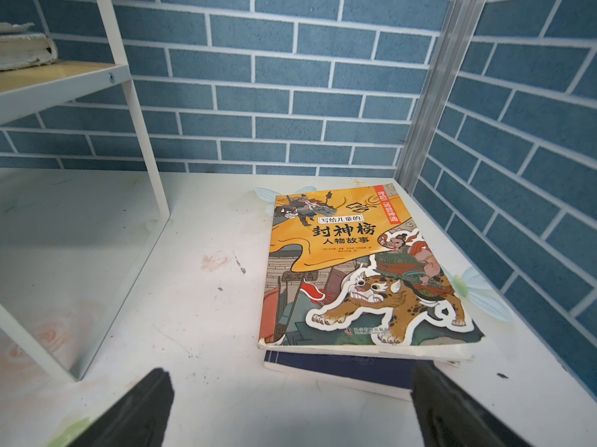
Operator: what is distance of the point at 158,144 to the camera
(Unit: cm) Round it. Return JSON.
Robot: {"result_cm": 44}
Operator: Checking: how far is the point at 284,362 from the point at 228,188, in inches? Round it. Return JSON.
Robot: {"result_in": 12}
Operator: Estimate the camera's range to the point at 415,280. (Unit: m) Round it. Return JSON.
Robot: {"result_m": 0.25}
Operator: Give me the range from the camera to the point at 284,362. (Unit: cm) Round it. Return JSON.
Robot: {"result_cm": 20}
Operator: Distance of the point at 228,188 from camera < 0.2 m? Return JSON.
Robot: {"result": false}
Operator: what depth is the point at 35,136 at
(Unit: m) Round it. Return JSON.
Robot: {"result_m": 0.41}
